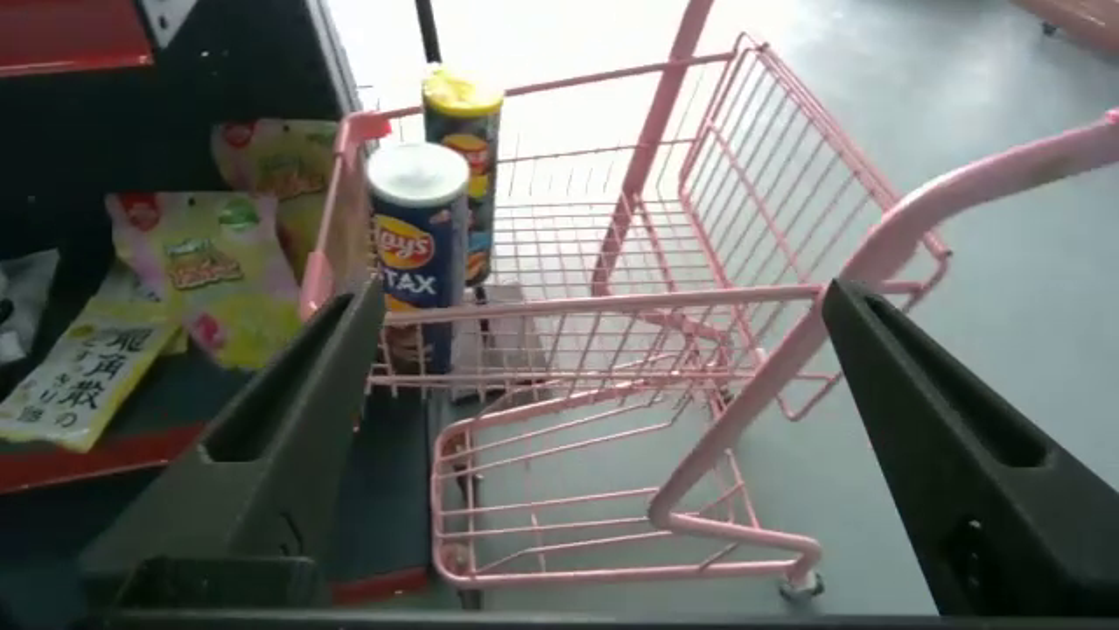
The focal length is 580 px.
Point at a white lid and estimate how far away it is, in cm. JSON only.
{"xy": [417, 172], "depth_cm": 38.0}
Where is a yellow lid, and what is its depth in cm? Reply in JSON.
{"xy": [464, 98], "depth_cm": 45.9}
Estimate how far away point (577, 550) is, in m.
0.990
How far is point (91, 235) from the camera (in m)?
0.742
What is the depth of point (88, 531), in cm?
91.5
